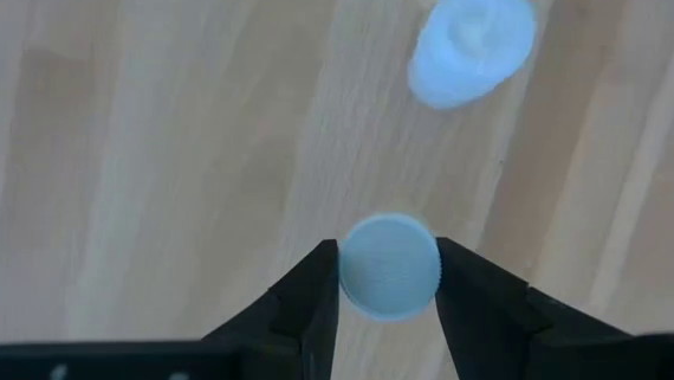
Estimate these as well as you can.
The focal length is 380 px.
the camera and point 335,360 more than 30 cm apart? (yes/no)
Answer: No.
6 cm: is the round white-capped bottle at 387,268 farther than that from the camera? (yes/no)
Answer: Yes.
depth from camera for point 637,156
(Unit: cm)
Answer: 20.5
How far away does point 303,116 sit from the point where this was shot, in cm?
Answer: 18.2
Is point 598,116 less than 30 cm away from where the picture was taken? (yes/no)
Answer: Yes.
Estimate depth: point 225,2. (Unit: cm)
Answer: 18.2
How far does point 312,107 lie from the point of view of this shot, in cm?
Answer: 18.1
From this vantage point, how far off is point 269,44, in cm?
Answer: 18.1
